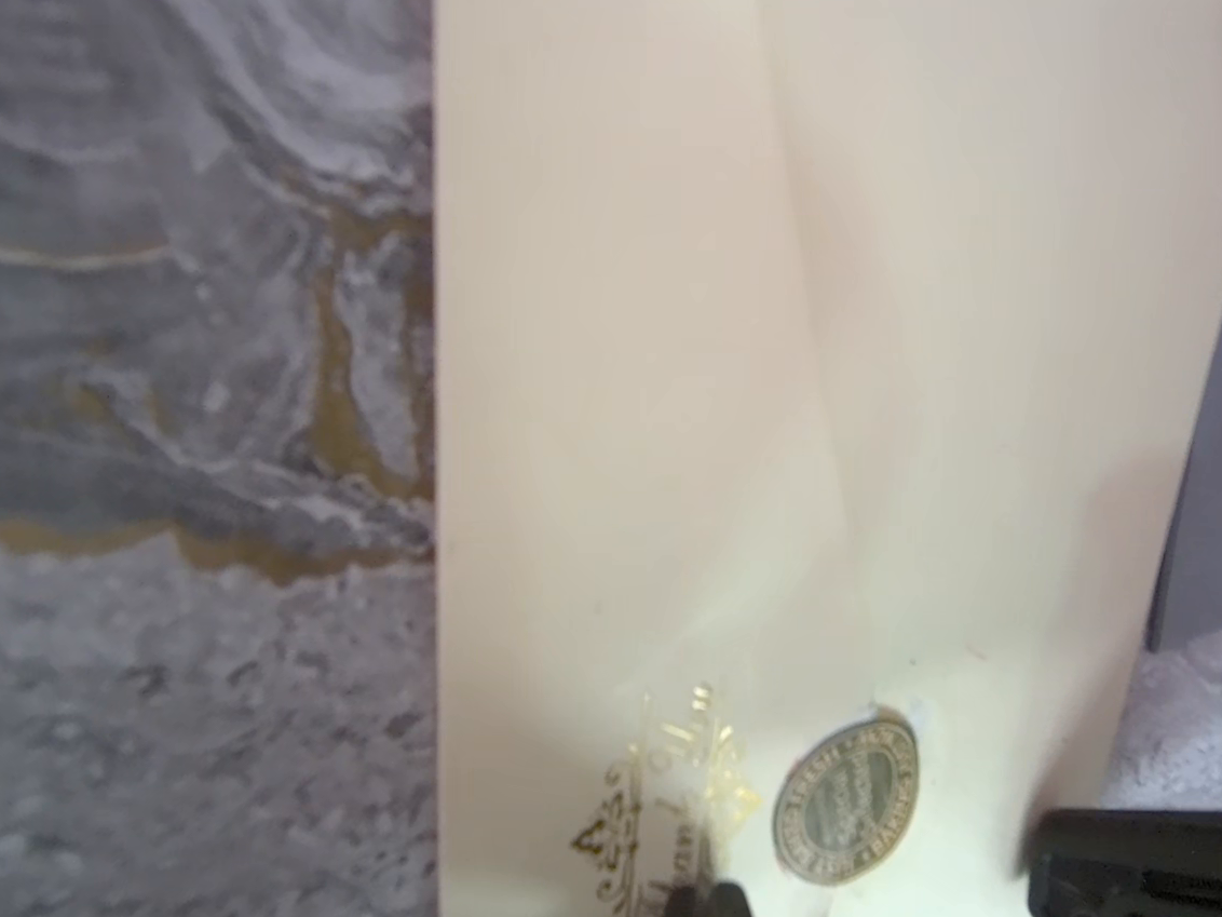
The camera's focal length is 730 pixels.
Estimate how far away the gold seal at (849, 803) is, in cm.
10.0
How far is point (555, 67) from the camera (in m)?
0.07
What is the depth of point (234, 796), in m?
0.07
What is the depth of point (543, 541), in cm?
7.6
